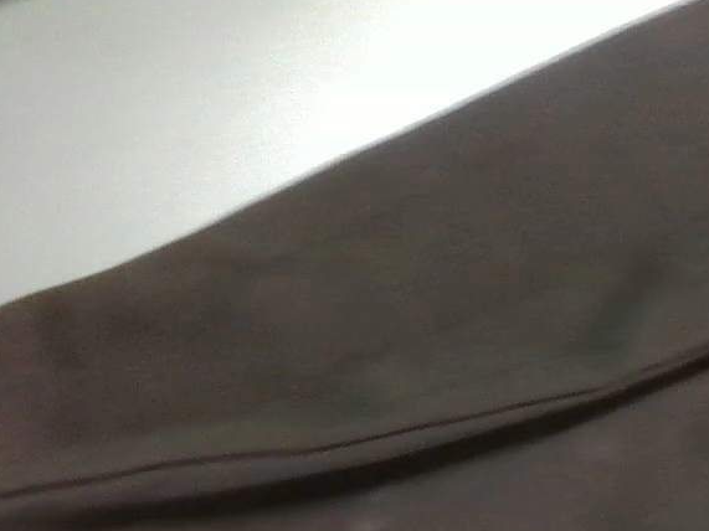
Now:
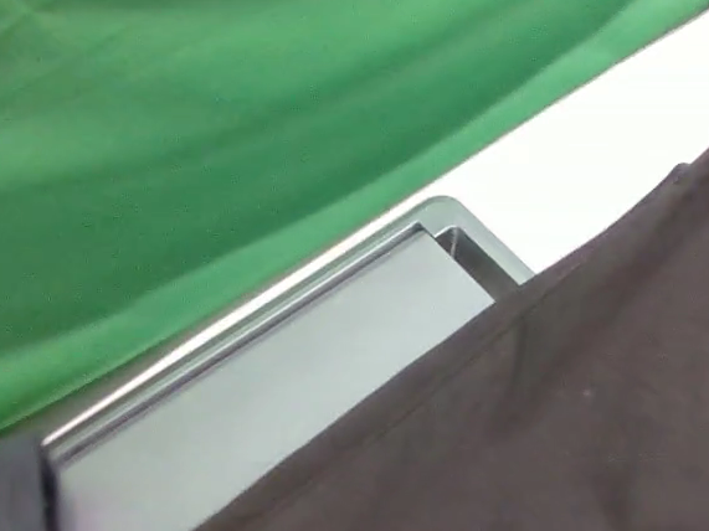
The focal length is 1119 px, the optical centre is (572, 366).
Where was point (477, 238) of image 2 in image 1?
out of view
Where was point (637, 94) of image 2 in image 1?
out of view
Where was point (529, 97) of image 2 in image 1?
out of view
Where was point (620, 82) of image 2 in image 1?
out of view
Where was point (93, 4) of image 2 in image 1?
out of view
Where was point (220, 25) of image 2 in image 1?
out of view
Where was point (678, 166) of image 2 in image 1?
out of view
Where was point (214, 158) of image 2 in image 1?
out of view
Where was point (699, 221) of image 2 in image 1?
out of view
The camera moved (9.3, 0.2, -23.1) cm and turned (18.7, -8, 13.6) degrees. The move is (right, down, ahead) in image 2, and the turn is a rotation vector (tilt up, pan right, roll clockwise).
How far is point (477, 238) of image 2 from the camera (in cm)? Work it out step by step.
Same point in image 1: out of view, so can't triangulate
Depth by eye ≈ 51.2 cm
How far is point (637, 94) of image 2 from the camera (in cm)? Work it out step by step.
Same point in image 1: out of view, so can't triangulate
Depth by eye ≈ 55.1 cm
